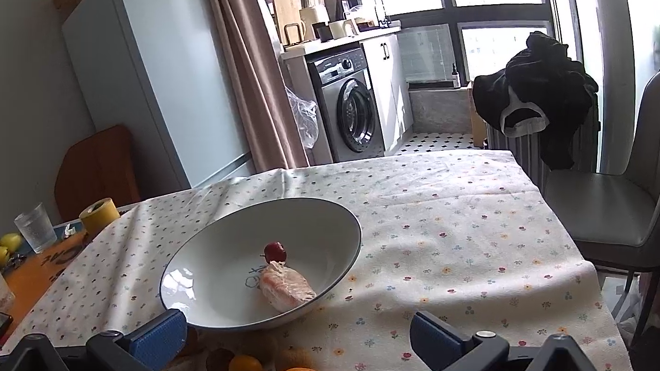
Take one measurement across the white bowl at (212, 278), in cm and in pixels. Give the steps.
Real size ≈ 19.6 cm
Edge pixels: (164, 305), (360, 227)
Size in pixels = sqrt((360 - 164)^2 + (305 - 227)^2) = 211 px
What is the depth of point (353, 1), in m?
2.392
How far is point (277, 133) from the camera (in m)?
1.361
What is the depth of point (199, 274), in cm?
37.1
